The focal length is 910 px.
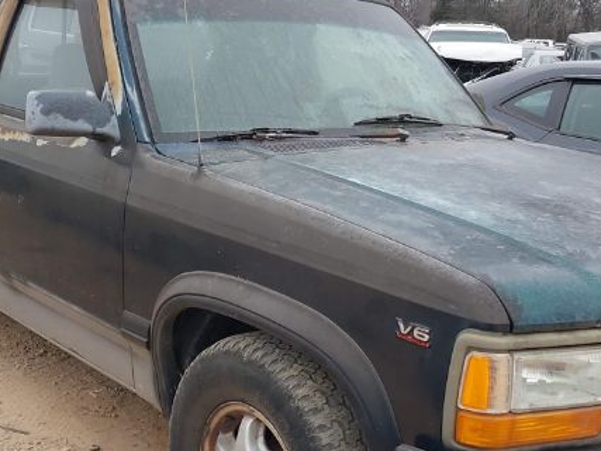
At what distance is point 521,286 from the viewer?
202cm

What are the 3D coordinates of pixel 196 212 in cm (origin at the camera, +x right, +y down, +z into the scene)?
(-31, -4, 266)

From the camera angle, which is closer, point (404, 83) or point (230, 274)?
point (230, 274)

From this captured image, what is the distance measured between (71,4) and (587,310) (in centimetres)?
229

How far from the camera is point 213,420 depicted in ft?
8.66

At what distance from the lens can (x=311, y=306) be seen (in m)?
2.30

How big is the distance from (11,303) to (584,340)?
8.38 feet

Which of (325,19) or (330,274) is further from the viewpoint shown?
(325,19)

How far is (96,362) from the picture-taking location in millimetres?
3297

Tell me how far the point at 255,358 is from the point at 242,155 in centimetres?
72

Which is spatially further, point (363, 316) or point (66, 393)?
point (66, 393)

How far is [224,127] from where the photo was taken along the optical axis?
3.06 meters

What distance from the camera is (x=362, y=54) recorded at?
12.0ft

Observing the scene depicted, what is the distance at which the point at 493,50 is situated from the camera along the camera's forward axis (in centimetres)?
1828

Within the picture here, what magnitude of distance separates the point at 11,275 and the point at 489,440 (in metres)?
2.30

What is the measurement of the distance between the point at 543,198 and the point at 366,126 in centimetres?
90

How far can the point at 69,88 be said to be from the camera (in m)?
3.42

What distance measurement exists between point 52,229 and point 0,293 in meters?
0.74

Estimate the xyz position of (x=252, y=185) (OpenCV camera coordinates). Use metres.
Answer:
(-0.14, -0.11, 2.60)

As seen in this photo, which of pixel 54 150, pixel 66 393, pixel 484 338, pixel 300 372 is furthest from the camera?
pixel 66 393

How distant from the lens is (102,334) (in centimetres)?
319

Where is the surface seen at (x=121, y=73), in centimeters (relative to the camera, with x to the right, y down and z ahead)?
(-60, -50, 305)

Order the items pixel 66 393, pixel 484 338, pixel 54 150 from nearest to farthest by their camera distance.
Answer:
pixel 484 338 < pixel 54 150 < pixel 66 393
